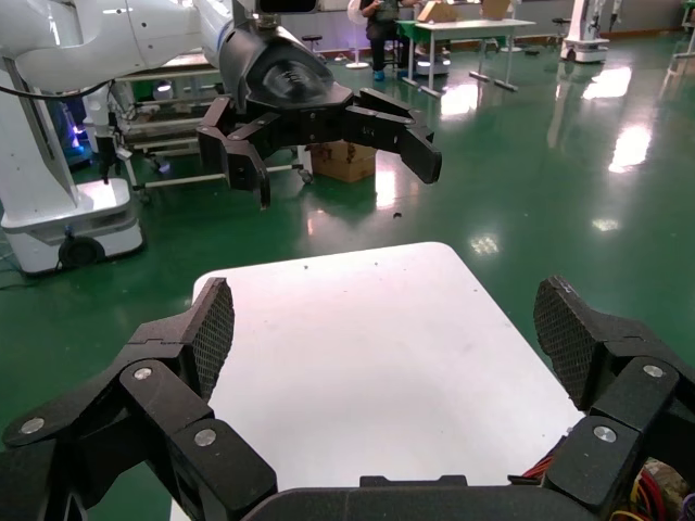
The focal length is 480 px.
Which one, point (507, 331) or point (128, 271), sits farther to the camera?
point (128, 271)

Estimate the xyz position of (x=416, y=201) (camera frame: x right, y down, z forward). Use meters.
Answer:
(0.386, -0.331, 2.656)

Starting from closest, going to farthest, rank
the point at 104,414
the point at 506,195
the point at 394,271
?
1. the point at 104,414
2. the point at 394,271
3. the point at 506,195

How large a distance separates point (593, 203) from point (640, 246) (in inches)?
17.44

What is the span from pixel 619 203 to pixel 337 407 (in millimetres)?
2363

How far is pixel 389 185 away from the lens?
2843 mm

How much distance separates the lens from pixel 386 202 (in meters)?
2.66

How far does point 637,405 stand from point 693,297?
2170mm

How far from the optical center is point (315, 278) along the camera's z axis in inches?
39.56

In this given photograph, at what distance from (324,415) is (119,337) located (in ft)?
4.39

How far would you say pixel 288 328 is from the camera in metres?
0.88

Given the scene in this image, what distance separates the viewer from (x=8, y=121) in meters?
1.77

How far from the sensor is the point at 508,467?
628mm

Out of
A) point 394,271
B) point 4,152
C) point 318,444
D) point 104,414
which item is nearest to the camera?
point 104,414

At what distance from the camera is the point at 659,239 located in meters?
2.18

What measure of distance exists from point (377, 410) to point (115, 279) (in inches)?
68.73

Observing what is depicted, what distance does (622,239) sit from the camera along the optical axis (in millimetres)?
2198

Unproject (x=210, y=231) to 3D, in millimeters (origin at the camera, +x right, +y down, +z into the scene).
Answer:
(-708, -148, 2451)

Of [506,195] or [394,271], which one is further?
[506,195]

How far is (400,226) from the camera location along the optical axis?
7.942 ft

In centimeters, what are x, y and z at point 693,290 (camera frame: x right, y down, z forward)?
(138.4, 11.9, 186.5)

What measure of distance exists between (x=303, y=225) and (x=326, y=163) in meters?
0.73

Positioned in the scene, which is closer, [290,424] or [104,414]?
[104,414]
